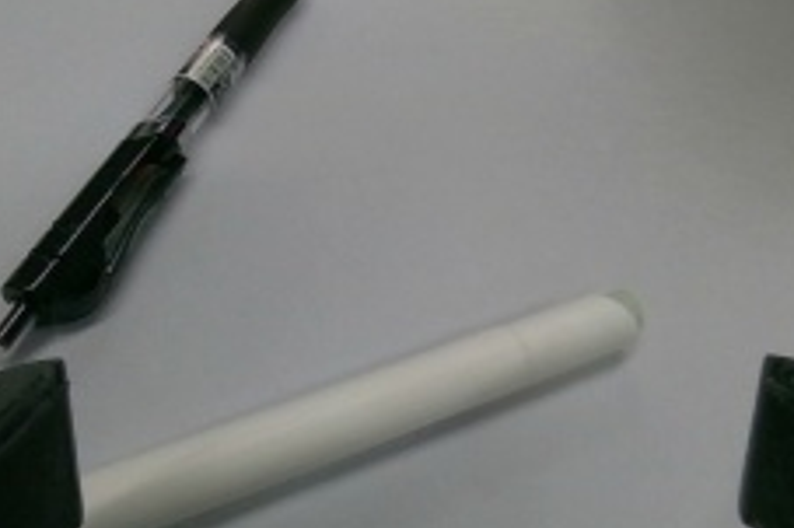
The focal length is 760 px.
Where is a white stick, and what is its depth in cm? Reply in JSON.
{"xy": [295, 438], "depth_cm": 13.0}
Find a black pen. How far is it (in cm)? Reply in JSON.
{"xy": [57, 284], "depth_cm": 14.1}
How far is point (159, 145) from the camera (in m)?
0.163
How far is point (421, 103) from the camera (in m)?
0.194
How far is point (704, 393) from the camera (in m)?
0.155
